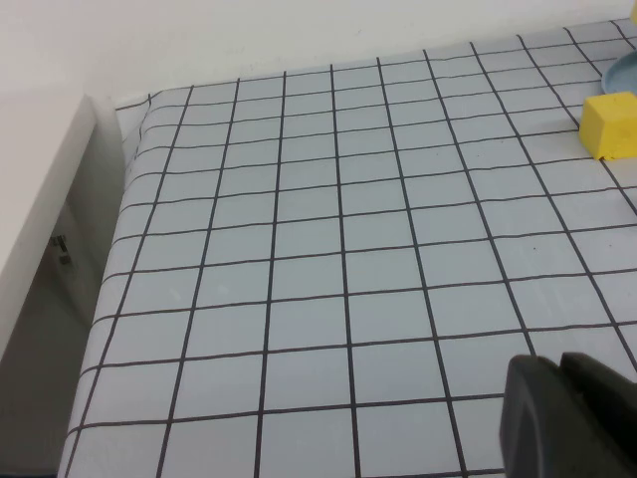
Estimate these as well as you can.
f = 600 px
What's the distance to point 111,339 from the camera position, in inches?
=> The distance between the lens and point 111,339 is 14.2 inches.
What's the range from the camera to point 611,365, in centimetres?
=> Point 611,365 is at a depth of 30.7 centimetres.
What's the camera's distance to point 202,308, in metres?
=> Looking through the camera, point 202,308 is about 0.370 metres away.
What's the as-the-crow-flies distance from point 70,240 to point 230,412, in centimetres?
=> The Euclidean distance from point 70,240 to point 230,412 measures 42.9 centimetres.
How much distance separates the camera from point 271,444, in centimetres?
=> Point 271,444 has a depth from the camera of 29.5 centimetres.
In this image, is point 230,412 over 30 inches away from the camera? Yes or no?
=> no
